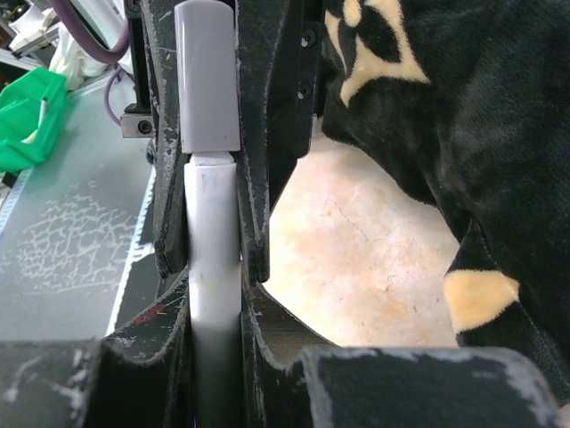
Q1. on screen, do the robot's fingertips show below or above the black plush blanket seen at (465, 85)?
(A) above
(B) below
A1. B

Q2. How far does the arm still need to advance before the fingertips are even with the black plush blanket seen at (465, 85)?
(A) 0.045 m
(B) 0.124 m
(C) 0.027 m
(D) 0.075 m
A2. B

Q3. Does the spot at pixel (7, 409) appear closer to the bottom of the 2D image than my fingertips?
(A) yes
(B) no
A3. A

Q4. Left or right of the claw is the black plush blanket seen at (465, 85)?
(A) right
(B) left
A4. A

